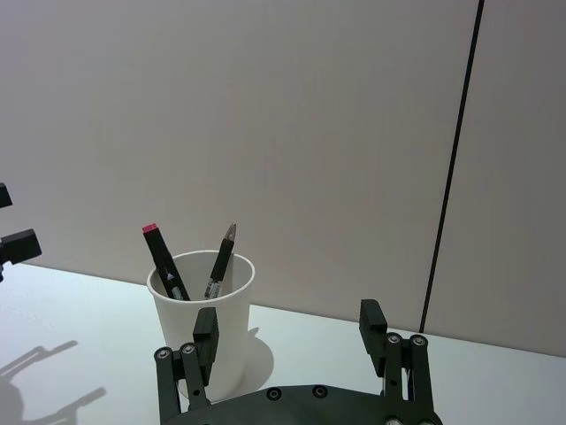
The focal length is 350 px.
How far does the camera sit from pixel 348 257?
394 millimetres

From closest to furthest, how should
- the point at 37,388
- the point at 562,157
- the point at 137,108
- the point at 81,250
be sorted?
the point at 562,157
the point at 37,388
the point at 137,108
the point at 81,250

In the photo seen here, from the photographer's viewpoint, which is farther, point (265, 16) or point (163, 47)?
point (163, 47)

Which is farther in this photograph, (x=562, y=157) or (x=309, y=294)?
(x=309, y=294)

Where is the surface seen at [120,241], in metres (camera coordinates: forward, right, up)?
(0.475, -0.219, -0.039)

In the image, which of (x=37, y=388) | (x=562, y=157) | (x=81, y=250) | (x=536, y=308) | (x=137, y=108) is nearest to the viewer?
(x=562, y=157)

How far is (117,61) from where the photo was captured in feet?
1.28

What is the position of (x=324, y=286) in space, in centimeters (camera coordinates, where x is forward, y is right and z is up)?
(41.4, 5.1, -8.7)

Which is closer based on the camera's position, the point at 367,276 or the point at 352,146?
the point at 352,146

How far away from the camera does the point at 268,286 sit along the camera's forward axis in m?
0.43

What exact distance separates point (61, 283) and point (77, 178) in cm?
15.0

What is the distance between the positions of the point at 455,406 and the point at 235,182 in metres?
0.31

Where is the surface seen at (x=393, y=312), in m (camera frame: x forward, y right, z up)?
(0.401, 0.130, -0.116)

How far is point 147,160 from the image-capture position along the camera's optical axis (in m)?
0.42

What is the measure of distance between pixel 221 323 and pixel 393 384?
0.563ft

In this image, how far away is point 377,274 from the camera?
390 mm

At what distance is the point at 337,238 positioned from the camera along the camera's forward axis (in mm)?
390

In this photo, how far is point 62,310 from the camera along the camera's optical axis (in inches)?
16.90

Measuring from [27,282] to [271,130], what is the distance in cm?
40.6

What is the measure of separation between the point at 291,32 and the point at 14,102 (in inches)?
14.58

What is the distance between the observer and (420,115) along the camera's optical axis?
326 mm

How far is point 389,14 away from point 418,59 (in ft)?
0.15

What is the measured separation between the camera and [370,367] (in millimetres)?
348
